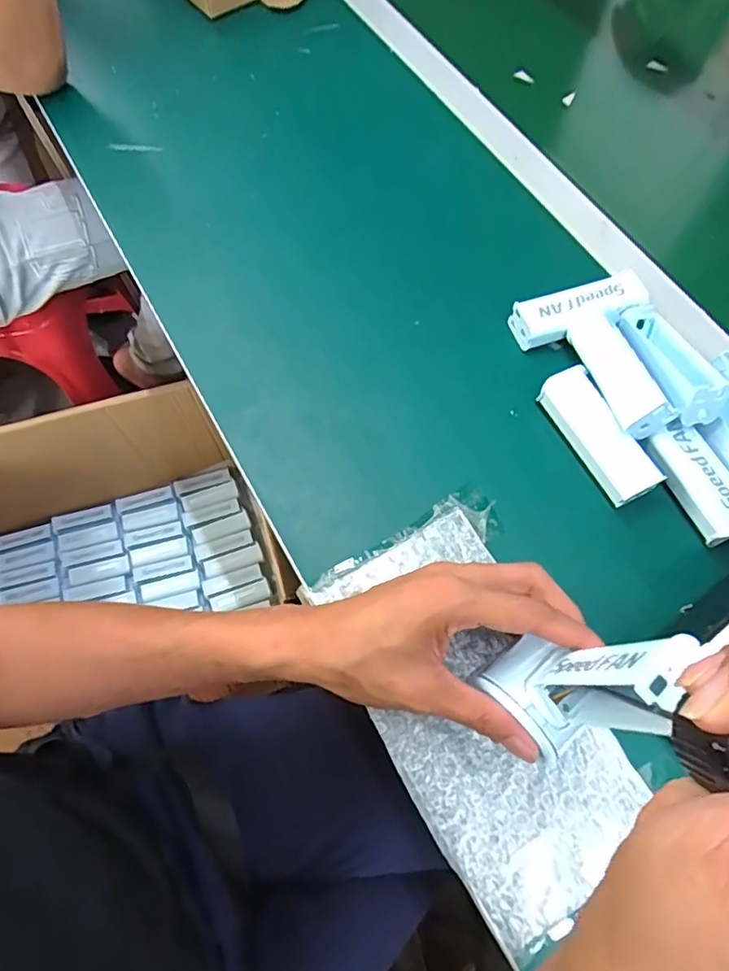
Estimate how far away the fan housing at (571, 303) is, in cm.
44.4
